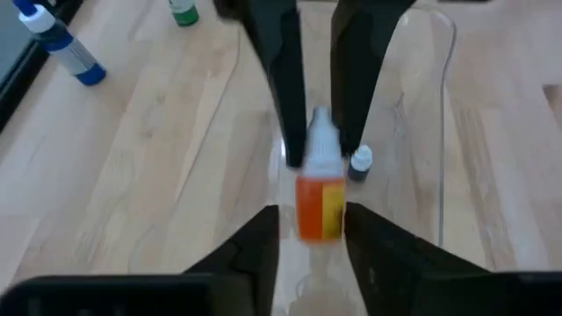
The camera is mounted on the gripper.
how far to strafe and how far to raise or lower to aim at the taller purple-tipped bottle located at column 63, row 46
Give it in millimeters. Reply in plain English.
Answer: Approximately 256 millimetres to the left and 68 millimetres up.
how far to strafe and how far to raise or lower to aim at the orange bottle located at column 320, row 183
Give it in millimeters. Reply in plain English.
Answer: Approximately 1 millimetre to the right and 20 millimetres up.
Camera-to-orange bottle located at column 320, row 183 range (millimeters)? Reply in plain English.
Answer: Around 83 millimetres.
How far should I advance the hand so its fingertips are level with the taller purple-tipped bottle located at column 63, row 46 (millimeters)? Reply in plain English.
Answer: Looks like 240 millimetres.
